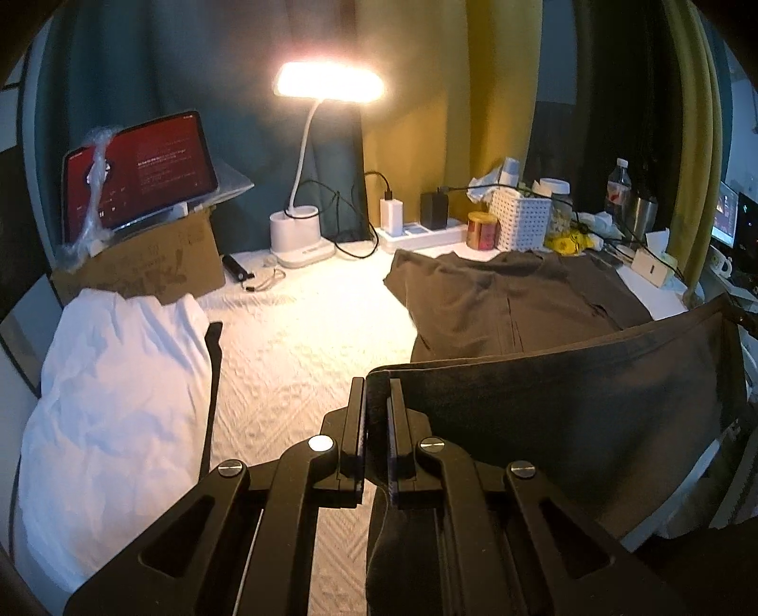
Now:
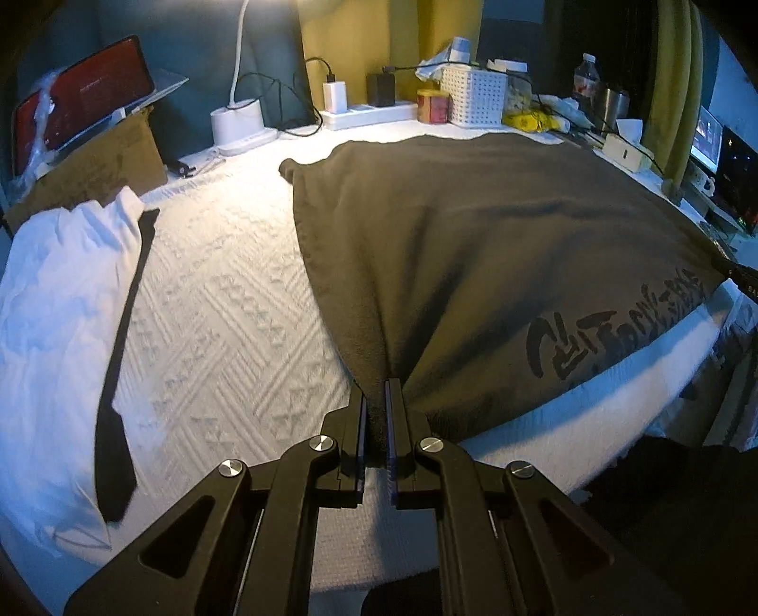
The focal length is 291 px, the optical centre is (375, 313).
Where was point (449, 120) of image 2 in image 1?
[496, 246]
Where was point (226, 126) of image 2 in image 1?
[284, 234]
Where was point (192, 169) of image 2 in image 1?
[251, 276]
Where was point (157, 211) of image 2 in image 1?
[220, 325]
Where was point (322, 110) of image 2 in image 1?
[378, 227]
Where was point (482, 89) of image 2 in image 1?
[528, 216]
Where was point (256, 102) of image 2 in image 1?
[316, 214]
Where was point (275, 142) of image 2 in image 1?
[334, 260]
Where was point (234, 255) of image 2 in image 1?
[313, 409]
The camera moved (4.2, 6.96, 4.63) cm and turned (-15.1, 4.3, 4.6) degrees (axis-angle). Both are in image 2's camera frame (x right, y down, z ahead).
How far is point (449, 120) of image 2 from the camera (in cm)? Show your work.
Same point in image 1: (496, 246)
Lens distortion: too large to triangulate
Estimated depth ≈ 42.4 cm
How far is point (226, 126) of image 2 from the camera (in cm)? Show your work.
Same point in image 1: (284, 234)
Lens distortion: too large to triangulate
Estimated depth ≈ 34.8 cm
